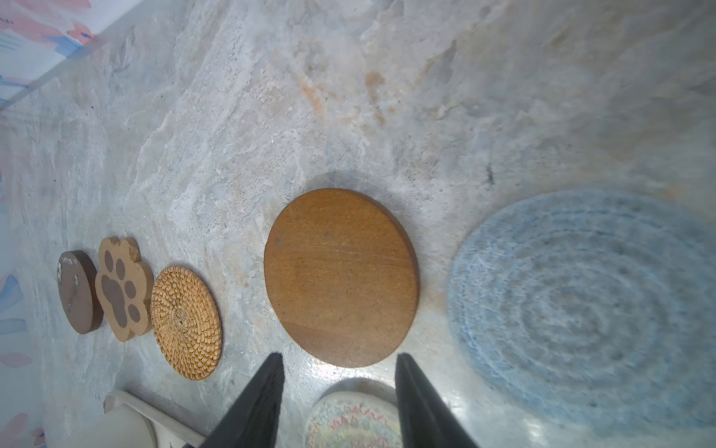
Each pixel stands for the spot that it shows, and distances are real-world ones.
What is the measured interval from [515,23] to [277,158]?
5.89 inches

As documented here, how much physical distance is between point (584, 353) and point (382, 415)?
11.1cm

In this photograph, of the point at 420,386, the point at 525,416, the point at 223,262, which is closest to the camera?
the point at 420,386

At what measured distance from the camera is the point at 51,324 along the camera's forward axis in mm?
437

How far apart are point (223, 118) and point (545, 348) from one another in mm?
248

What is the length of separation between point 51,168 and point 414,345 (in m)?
0.532

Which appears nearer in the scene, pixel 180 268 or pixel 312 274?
pixel 312 274

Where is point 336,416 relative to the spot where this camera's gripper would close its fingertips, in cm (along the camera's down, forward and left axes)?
(7.5, 8.0, 0.0)

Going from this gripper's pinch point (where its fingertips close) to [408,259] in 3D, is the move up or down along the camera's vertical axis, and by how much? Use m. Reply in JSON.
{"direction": "up", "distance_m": 0.032}

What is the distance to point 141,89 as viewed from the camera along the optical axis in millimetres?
249

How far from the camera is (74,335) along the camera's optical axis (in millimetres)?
394

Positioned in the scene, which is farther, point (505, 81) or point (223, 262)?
point (223, 262)

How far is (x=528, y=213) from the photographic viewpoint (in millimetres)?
117

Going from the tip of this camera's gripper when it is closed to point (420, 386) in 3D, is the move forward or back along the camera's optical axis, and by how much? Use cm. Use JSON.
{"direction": "back", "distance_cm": 2.1}

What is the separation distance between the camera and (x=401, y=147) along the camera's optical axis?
14.4 centimetres

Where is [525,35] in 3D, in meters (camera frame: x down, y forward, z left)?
(-0.080, 0.114, -0.085)

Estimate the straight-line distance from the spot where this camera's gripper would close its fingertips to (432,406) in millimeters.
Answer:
39

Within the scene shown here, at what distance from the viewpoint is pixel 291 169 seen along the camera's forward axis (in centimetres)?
18.0

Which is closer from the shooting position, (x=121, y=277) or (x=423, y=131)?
(x=423, y=131)

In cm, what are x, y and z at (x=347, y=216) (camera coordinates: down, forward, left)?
(-0.4, 15.2, -0.5)

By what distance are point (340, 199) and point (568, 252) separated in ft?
0.373

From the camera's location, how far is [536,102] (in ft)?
0.377

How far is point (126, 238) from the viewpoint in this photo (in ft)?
0.923

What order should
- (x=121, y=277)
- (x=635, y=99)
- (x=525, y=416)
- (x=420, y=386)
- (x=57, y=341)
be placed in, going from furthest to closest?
(x=57, y=341), (x=121, y=277), (x=525, y=416), (x=635, y=99), (x=420, y=386)

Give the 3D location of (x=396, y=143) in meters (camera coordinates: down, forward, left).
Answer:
(-0.043, 0.145, -0.034)

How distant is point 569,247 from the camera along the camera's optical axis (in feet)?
0.372

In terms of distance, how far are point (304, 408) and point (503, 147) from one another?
0.700 ft
